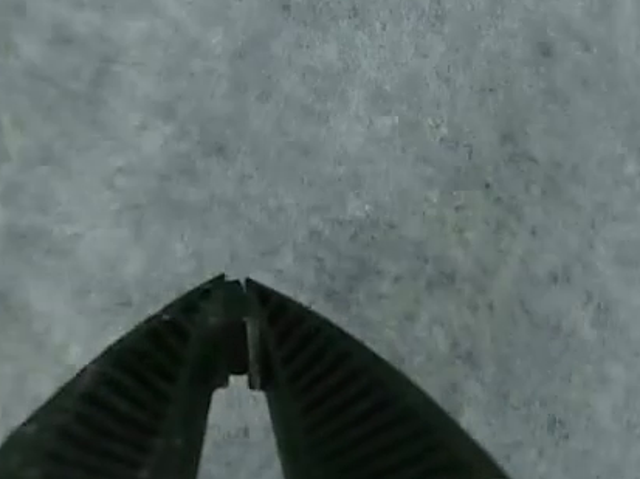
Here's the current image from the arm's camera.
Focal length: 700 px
- What depth does the camera see point (x=2, y=45) at, in mm? A rough figure will do. Format: JSON
- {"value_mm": 177}
- Which is at less depth: point (x=375, y=258) or point (x=626, y=37)? Format: JSON
- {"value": "point (x=375, y=258)"}
- Which object lies further away from the lens, point (x=552, y=299) or point (x=177, y=39)? Format: JSON
- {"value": "point (x=552, y=299)"}
- What's the straight distance from point (x=626, y=37) over to point (x=13, y=98), in mm? A rough figure will do. Format: JSON
- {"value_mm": 212}
- Report the point-to-point distance between point (x=552, y=299) and point (x=2, y=45). (in mm) A rough figure will do. Format: JSON
- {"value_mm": 194}
